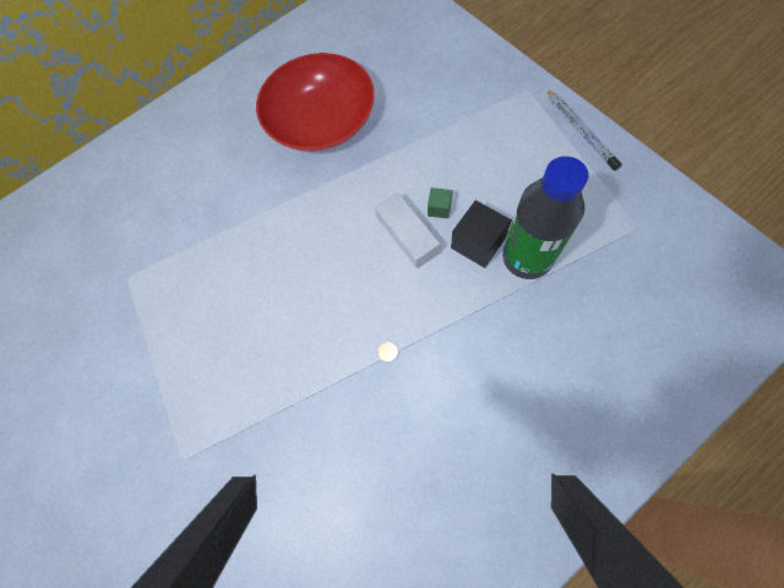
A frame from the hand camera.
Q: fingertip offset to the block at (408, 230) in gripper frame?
You'd move 7mm right, 98mm up and 320mm forward.
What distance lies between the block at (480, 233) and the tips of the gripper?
Something like 317mm.
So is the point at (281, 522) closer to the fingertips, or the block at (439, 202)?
The nearer one: the point at (281, 522).
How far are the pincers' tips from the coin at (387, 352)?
I estimate 291mm.
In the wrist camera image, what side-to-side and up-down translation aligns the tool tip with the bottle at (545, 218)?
111mm right and 102mm up, then it's aligned.
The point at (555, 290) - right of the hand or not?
Yes
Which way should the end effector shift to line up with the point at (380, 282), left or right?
The point at (380, 282)? left.
